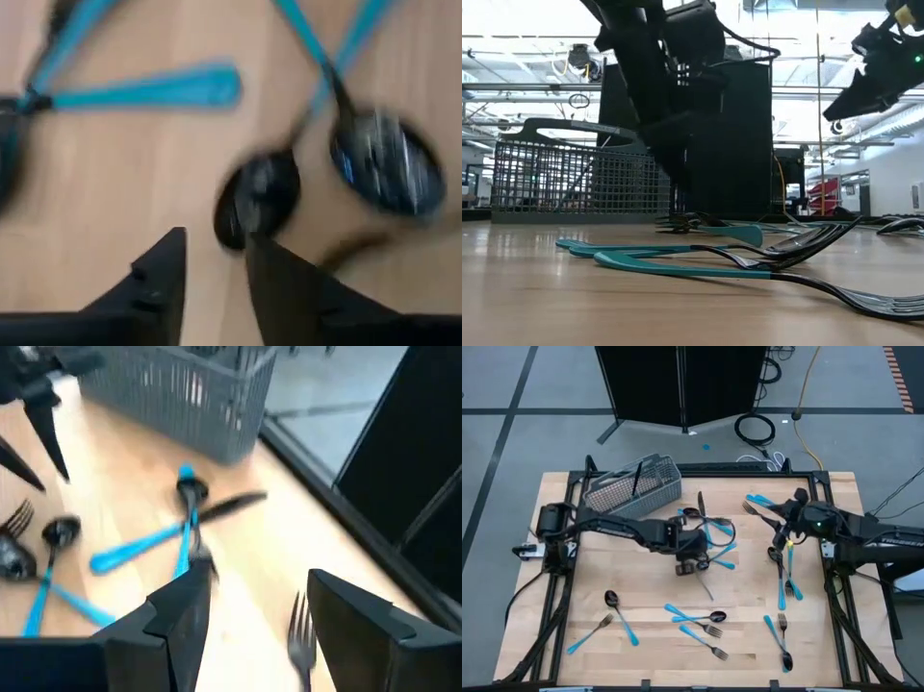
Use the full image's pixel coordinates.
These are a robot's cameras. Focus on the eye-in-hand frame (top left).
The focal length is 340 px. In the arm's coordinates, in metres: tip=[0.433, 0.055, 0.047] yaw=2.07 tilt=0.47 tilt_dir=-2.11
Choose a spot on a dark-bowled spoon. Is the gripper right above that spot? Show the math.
Dark-bowled spoon: pixel (258, 199)
Where the gripper would land: (241, 236)
Gap right in the image: about 0.008 m
Gap up in the image: about 0.017 m
Image right, in the arm's axes = (cos(yaw), sin(yaw)) = (cos(2.07), sin(2.07)) = (-0.479, 0.878)
Image up, in the arm's axes = (-sin(yaw), cos(yaw)) = (-0.878, -0.479)
Move = gap right * image right + gap up * image up = 0.008 * (-0.479, 0.878) + 0.017 * (-0.878, -0.479) = (-0.019, -0.001) m
New position = tip + move = (0.433, 0.055) + (-0.019, -0.001) = (0.414, 0.054) m
Length of the move = sqrt((-0.019)^2 + (-0.001)^2) = 0.019 m
Lined up (within 0.02 m)? 0.019 < 0.02, so yes
